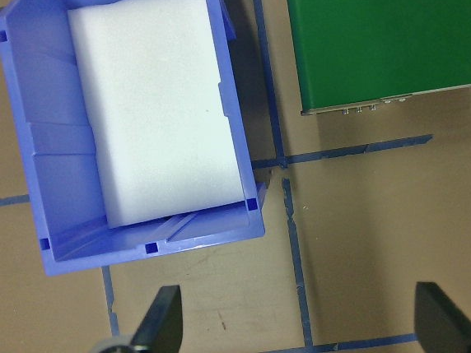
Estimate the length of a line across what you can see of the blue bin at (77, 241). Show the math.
Real size ~ 20.1 cm
Edges: (15, 128), (234, 85)
Size in pixels = sqrt((234 - 15)**2 + (128 - 85)**2) = 223 px
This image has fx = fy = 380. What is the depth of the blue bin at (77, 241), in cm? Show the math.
Distance = focal length * real size / size in pixels = 380 * 20.1 / 223 = 34.3 cm
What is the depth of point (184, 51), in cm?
43.2
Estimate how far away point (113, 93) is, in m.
0.436
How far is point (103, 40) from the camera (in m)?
0.437
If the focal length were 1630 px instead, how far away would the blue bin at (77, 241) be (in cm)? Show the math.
Distance = focal length * real size / size in pixels = 1630 * 20.1 / 223 = 146.9 cm
